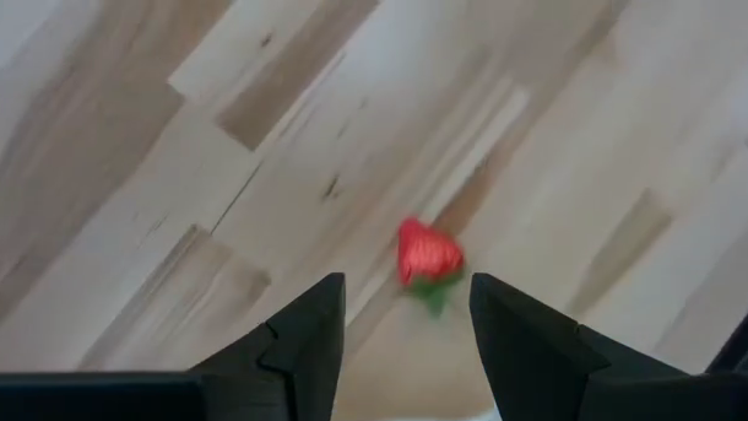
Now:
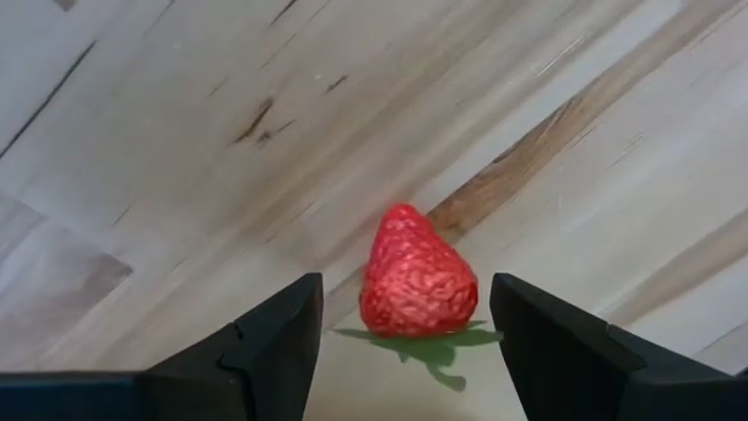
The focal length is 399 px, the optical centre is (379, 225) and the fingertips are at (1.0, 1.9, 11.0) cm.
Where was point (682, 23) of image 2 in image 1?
[536, 103]
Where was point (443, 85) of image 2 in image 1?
[424, 150]
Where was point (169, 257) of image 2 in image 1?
[291, 270]
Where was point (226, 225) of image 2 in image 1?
[320, 245]
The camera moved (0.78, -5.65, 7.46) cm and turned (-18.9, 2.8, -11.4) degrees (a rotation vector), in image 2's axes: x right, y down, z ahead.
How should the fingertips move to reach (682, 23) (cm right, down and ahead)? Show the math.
Same point in image 1: (536, 103)
Lens distortion: small
With the camera's turn undone = (536, 103) rotated by (18.9, -2.8, 11.4) degrees = (575, -18)
Shift in x = 575 - 682 = -107 px
Pixels from centre = 575 - 379 = 196 px
Depth = (focal length * move right - pixels from centre * move ahead) / shift = (399 * 0.78 - 196 * 7.46) / (-107) = (311.22 - 1462.16) / (-107) = -1150.94 / (-107) = 10.8 cm
Right of the camera = (x - centre x) * depth / focal length = (682 - 379) * 10.8 / 399 = 8.2 cm
Down from the camera = (y - centre y) * depth / focal length = (23 - 225) * 10.8 / 399 = -5.5 cm
From the fingertips = (right, down, depth) - fingertips = (8.2, -5.5, 10.8) - (1.0, 1.9, 11.0) = (7.2, -7.4, -0.2) cm
If I closed now, would that point be between the fingertips? no
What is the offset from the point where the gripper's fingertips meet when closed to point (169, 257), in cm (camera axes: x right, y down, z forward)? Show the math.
Same point in image 1: (291, 270)
Lens distortion: small
With the camera's turn undone = (291, 270) rotated by (18.9, -2.8, 11.4) degrees = (274, 116)
Shift in y = 116 - 257 = -141 px
Pixels from centre = 116 - 225 = -109 px
Depth = (focal length * move down - pixels from centre * move ahead) / shift = (399 * (-5.65) - (-109) * 7.46) / (-141) = (-2254.35 - (-813.14)) / (-141) = -1441.21 / (-141) = 10.2 cm
Right of the camera = (x - centre x) * depth / focal length = (169 - 379) * 10.2 / 399 = -5.4 cm
Down from the camera = (y - centre y) * depth / focal length = (257 - 225) * 10.2 / 399 = 0.8 cm
From the fingertips = (right, down, depth) - fingertips = (-5.4, 0.8, 10.2) - (1.0, 1.9, 11.0) = (-6.4, -1.1, -0.8) cm
If I closed now, would that point be between the fingertips? no
